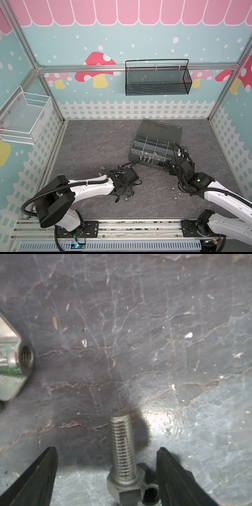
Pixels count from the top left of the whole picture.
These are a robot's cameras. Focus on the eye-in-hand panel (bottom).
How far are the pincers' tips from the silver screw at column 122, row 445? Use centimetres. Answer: 1.6 cm
